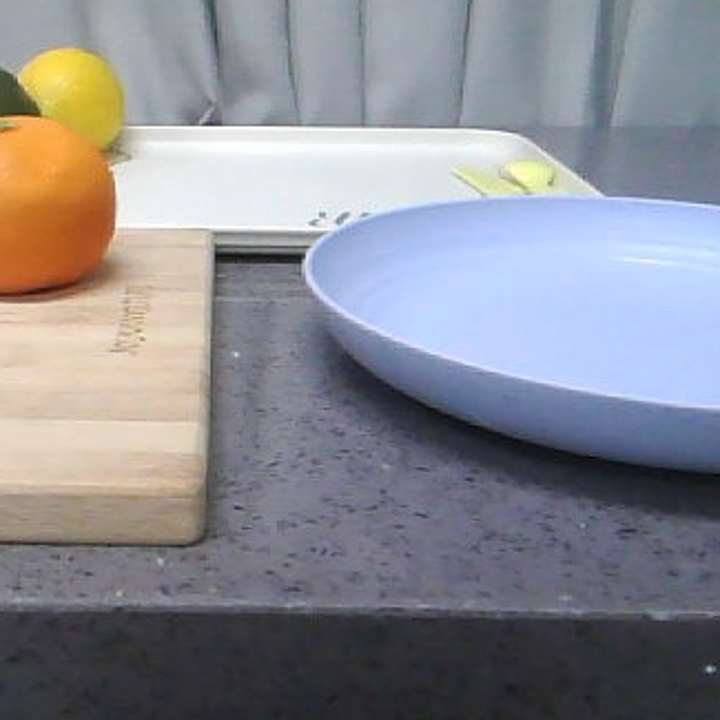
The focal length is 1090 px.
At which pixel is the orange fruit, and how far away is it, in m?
(1, 204), 0.362 m
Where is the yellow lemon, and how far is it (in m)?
(69, 87), 0.638 m
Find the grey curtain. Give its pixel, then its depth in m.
(204, 12), 0.799 m
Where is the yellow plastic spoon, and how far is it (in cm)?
(530, 176), 60.1 cm
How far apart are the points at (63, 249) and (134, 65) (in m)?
0.519
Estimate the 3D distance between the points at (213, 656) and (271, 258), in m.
0.270
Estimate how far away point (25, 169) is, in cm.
36.7
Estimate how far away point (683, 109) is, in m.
0.821
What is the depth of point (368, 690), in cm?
25.1
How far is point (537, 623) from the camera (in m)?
0.243
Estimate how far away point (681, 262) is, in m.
0.444
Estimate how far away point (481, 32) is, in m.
0.800
